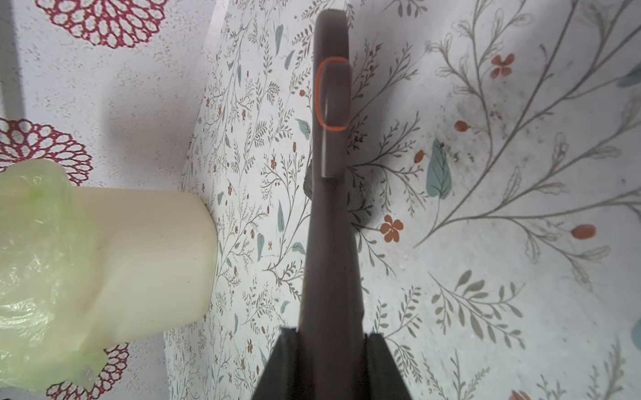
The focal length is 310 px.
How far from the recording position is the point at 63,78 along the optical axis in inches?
20.83

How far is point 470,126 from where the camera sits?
157mm

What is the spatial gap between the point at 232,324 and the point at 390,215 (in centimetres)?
33.3

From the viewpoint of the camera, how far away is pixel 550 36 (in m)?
0.126

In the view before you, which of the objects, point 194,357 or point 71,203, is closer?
point 71,203

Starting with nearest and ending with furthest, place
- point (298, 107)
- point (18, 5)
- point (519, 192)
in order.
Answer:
point (519, 192), point (298, 107), point (18, 5)

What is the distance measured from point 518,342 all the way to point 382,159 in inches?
4.79

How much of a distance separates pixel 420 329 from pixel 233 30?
460mm

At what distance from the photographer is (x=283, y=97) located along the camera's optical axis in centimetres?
32.7

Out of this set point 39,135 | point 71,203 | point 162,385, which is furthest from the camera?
point 162,385

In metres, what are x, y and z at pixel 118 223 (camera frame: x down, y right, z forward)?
(0.028, -0.272, 0.428)

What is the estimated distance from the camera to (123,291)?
43.0cm

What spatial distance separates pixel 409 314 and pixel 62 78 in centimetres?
65.5

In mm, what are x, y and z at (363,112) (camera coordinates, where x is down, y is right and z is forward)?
(-63, 33, 224)

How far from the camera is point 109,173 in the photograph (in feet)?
2.360

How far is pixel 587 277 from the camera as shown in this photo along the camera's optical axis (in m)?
0.120

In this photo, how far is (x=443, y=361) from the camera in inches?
6.88

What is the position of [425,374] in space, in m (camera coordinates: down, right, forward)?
(0.096, 0.063, 0.185)

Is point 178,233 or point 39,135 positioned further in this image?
point 39,135

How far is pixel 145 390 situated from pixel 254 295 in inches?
27.16

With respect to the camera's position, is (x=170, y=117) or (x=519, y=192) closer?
(x=519, y=192)

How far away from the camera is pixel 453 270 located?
16.8cm

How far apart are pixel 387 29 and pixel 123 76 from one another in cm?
55.1
